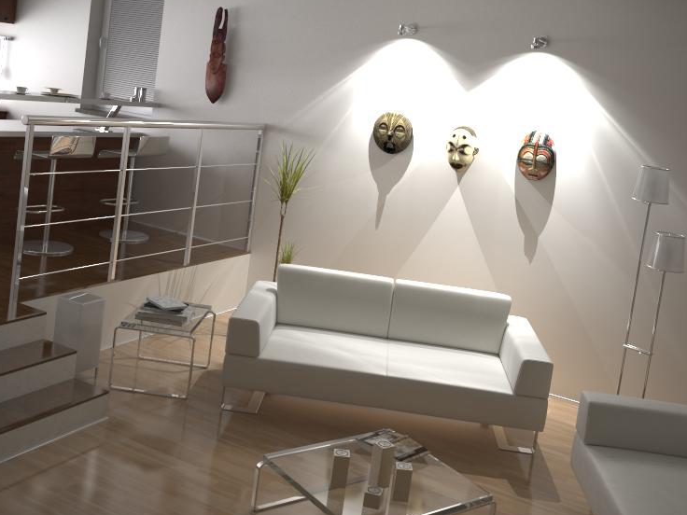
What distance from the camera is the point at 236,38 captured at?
652cm

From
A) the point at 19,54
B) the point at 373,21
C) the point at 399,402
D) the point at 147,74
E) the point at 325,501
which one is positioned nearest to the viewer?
the point at 325,501

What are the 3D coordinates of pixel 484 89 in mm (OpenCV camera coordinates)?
(989, -1174, 5594)

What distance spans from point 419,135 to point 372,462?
2921 millimetres

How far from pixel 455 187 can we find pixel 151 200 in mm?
2798

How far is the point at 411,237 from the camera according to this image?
6.01 m

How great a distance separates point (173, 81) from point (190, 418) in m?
3.34

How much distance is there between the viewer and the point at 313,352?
468 cm

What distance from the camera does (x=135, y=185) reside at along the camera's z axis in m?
7.20

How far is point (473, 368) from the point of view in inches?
187

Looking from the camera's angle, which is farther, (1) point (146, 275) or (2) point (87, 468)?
(1) point (146, 275)

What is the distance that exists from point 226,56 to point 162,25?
0.73 metres

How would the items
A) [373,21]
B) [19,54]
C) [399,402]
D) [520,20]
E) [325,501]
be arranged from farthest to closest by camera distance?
[19,54] → [373,21] → [520,20] → [399,402] → [325,501]

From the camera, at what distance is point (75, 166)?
21.5 ft

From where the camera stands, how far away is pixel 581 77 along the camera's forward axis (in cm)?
527

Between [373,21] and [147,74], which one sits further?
[147,74]

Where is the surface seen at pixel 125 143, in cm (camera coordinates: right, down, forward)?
(-138, -73, 518)

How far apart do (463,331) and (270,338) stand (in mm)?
1178

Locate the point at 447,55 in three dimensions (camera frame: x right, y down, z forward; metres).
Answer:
(0.74, -1.44, 5.69)

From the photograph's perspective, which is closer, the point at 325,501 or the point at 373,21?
the point at 325,501

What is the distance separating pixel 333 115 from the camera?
20.3 feet

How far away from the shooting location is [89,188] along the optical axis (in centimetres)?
673

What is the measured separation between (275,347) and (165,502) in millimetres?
1168
